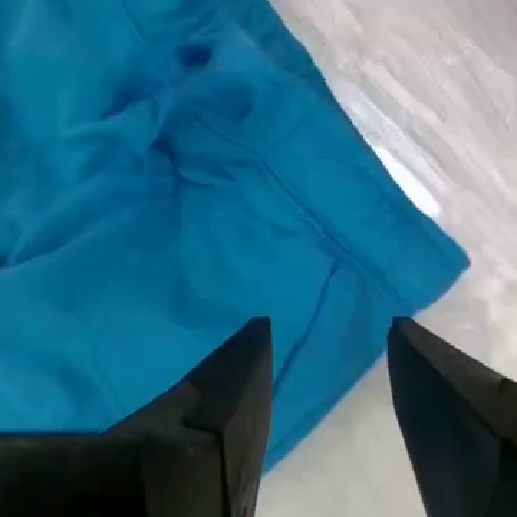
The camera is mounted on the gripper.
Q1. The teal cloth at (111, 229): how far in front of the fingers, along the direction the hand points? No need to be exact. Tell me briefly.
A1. The approach-axis offset between the TCP and the teal cloth at (111, 229) is 10 cm.

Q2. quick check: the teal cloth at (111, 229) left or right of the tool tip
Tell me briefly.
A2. For alignment with the teal cloth at (111, 229), the direction of travel is left.

